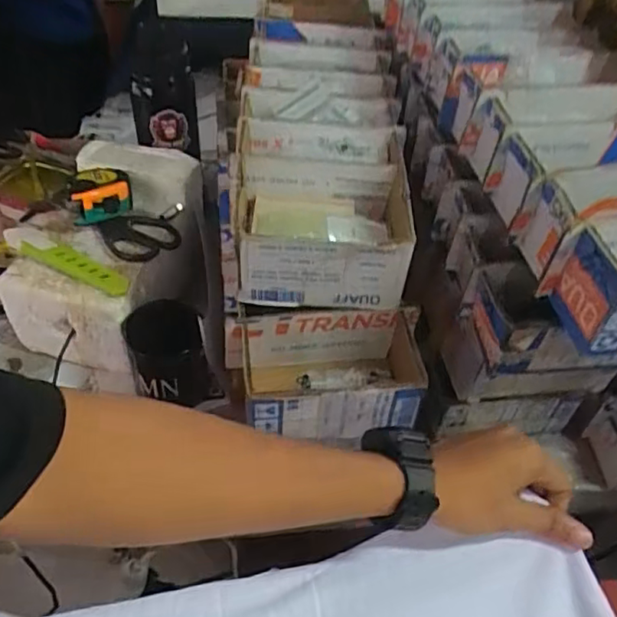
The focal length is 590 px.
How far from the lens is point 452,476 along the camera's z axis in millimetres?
389

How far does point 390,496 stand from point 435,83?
485mm

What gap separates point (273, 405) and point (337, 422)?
0.208 feet

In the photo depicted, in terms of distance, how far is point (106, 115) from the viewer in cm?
117.1

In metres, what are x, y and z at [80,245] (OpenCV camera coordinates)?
(-0.254, -0.071, 0.661)

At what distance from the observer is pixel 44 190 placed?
2.718 ft

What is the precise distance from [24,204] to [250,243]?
423 mm

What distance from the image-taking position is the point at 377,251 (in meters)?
0.504

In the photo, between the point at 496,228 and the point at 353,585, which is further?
the point at 496,228

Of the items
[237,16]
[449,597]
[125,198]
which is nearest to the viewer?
[449,597]

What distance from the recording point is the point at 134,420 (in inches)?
11.59

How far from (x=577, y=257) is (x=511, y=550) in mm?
207

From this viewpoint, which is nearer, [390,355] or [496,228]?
[496,228]

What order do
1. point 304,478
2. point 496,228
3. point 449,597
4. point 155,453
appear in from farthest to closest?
point 496,228
point 449,597
point 304,478
point 155,453

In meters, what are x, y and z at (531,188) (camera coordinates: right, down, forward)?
(0.169, -0.091, 0.448)

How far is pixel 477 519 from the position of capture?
1.282 ft

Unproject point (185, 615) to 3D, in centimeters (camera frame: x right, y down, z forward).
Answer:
(-8.1, 20.2, 38.9)

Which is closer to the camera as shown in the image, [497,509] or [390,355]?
[497,509]

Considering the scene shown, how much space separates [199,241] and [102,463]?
0.412 meters

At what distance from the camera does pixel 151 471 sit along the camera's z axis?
294 millimetres

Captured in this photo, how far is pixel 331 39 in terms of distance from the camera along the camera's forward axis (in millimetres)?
823

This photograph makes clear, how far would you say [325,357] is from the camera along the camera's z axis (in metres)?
0.601

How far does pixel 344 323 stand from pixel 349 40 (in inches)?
16.71
